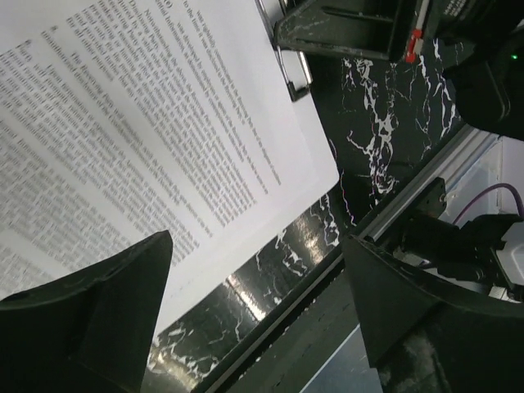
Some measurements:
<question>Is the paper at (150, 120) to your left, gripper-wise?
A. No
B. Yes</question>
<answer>B.</answer>
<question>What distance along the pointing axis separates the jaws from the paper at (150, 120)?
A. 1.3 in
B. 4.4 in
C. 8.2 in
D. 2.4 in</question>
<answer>B.</answer>
